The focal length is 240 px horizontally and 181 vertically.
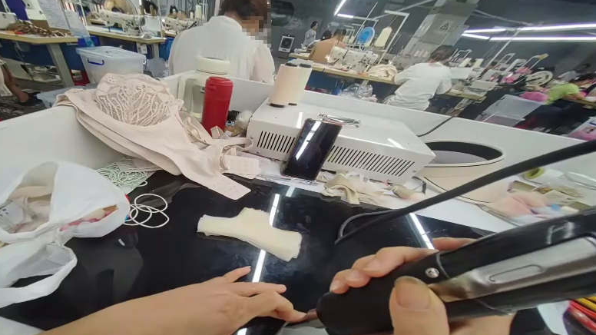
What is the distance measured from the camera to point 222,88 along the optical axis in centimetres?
58.3

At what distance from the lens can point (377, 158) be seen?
0.600 metres

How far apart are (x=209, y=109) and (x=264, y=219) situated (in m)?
0.417

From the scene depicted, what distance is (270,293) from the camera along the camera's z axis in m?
0.203

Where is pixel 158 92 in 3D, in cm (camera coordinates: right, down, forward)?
(-22.0, -16.0, 37.8)

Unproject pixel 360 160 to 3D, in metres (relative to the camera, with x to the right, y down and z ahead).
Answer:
(0.129, -0.012, 0.606)

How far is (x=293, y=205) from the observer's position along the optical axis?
1.435 ft

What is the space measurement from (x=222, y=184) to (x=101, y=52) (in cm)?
247.1

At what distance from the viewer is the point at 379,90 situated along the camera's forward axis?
3594mm

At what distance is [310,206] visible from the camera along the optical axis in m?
0.456

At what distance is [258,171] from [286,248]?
24.7 cm

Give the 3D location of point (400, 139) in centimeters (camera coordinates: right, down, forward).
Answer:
(21.9, -7.4, 66.9)

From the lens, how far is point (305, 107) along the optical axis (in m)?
0.724

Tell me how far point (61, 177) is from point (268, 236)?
10.27 inches

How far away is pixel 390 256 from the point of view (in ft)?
0.527

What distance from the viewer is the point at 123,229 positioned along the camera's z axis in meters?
0.282
